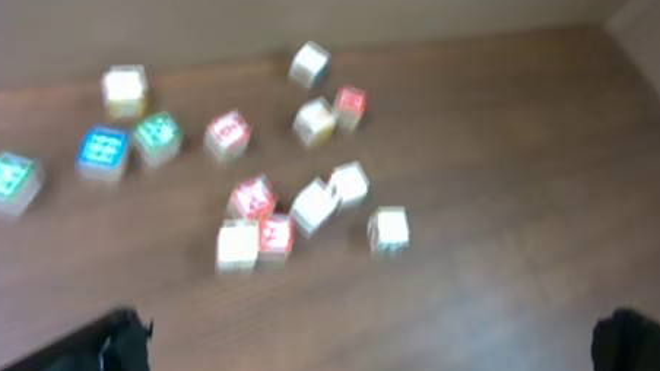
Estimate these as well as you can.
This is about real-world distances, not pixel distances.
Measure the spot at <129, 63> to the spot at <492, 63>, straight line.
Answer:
47.4 cm
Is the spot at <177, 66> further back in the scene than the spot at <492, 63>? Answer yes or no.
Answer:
no
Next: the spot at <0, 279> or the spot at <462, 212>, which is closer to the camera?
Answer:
the spot at <0, 279>
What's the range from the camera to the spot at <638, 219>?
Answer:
59.9 cm
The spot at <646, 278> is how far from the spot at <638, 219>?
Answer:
8.5 cm
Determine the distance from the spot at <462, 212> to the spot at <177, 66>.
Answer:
34.6 cm
